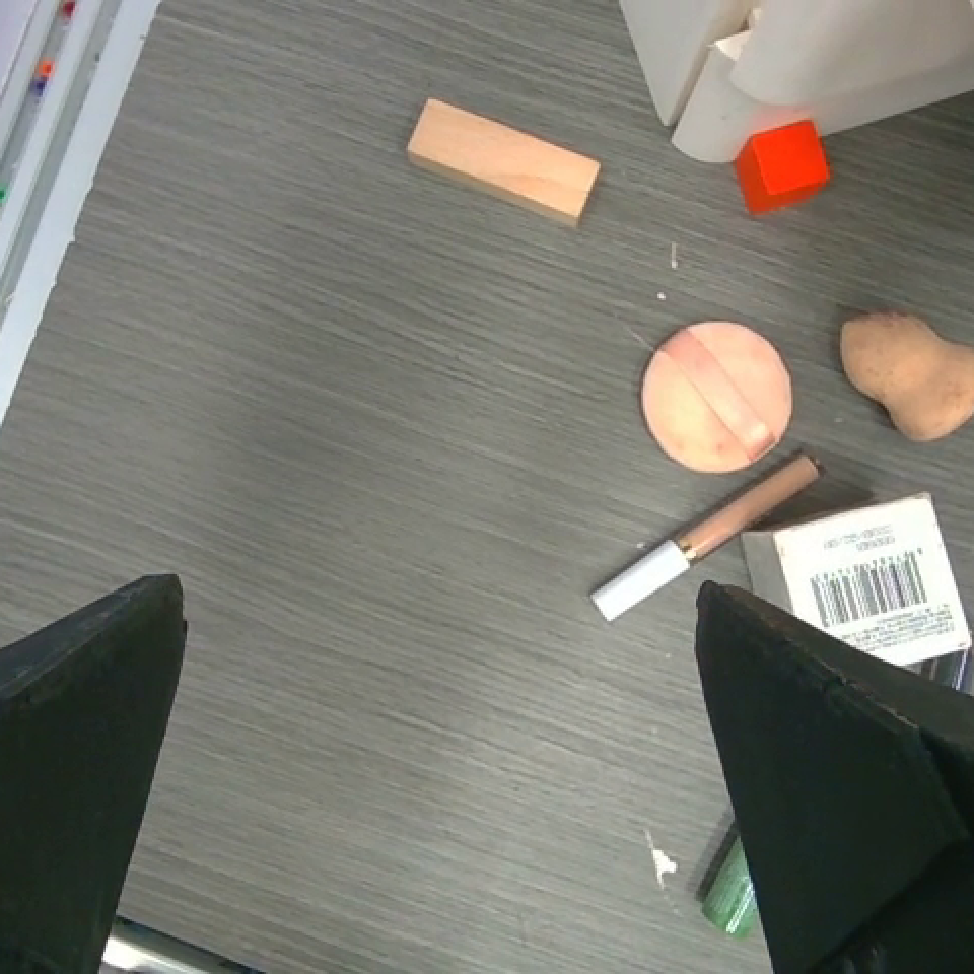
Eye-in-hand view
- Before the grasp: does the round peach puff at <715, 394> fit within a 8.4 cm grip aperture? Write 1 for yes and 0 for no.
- 1
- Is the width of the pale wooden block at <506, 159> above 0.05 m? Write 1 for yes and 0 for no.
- 0
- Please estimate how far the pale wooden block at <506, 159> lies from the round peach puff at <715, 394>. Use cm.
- 12.5 cm
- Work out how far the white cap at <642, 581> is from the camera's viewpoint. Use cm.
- 34.4 cm
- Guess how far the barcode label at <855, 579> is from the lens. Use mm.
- 304 mm
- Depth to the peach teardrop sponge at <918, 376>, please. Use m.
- 0.320 m
